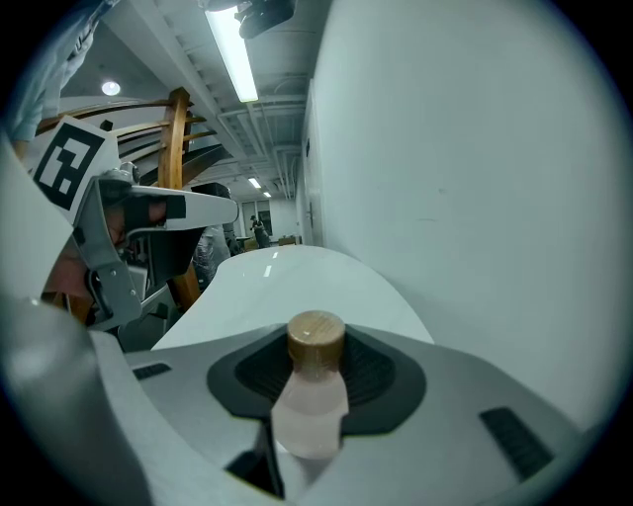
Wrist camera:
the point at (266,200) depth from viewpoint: 3.45 m
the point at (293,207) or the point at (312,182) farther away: the point at (293,207)
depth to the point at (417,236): 0.26 m
